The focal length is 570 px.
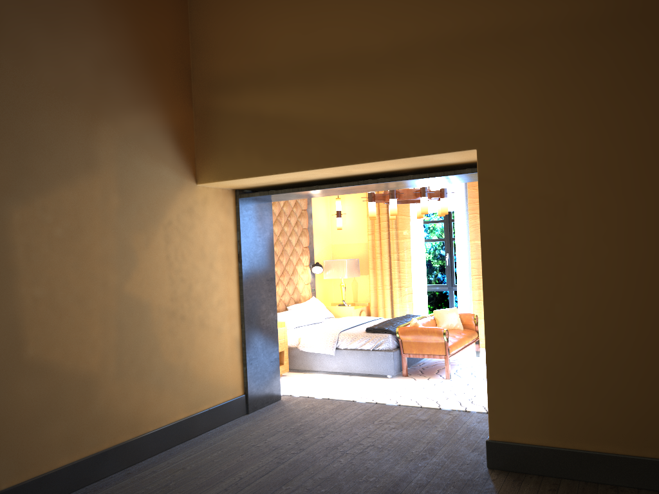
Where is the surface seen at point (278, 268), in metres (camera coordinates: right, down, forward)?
(-0.74, 0.14, 8.22)

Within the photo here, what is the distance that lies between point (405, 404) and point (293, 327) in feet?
7.91

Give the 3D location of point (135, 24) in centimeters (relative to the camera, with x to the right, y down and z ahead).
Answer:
(-153, -186, 451)

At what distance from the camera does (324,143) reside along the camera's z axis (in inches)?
176

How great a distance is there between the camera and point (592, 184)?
359 cm

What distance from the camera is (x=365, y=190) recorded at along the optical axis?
5.38 metres

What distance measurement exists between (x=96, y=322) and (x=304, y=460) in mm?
1817

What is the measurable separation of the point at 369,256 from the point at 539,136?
5709mm

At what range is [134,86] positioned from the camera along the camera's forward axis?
4.49 metres

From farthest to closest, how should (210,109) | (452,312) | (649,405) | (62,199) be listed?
(452,312), (210,109), (62,199), (649,405)

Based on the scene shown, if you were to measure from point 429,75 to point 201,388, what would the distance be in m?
3.22

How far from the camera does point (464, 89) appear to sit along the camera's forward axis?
3947 millimetres

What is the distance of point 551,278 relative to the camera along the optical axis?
3.72 m

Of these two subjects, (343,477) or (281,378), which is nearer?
(343,477)

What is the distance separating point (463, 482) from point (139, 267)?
9.29ft

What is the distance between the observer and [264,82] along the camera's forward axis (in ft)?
15.5

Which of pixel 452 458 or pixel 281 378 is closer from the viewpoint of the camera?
pixel 452 458

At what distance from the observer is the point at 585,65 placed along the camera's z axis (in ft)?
11.8

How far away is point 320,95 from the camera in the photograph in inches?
176

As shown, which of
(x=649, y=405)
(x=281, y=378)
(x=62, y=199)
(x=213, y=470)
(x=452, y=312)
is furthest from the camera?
(x=452, y=312)

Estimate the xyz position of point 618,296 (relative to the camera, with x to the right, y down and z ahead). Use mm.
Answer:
(1793, 231, 3536)

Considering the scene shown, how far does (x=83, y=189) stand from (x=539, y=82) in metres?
3.19

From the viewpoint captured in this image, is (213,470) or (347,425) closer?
(213,470)
